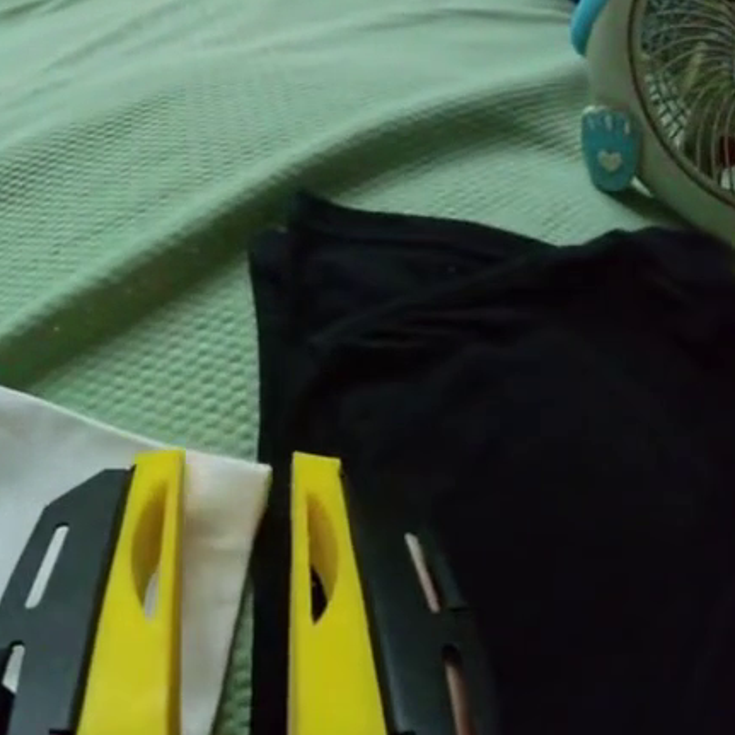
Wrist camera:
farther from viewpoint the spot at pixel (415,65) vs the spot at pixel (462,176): The spot at pixel (415,65).
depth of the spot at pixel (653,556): 20.6 cm.
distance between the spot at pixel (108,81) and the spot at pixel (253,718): 50.6 cm.
